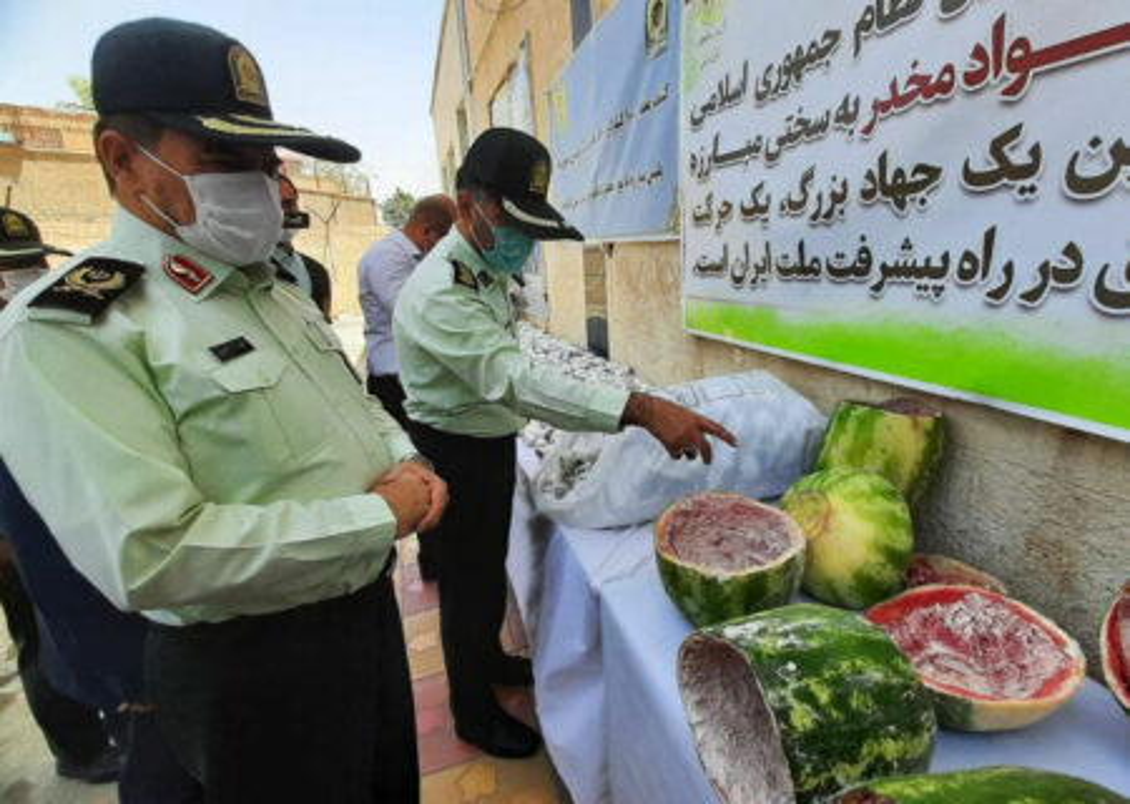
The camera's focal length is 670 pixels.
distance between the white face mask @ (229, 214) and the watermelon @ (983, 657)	39.7 in
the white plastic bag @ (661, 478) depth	44.9 in
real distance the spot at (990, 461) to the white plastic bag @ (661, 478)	18.9 in
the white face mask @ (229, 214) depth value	29.9 in
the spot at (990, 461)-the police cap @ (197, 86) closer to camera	the police cap @ (197, 86)
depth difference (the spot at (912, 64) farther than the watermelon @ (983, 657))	6.9 in
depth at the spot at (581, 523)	46.6 in
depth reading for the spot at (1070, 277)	31.0 in
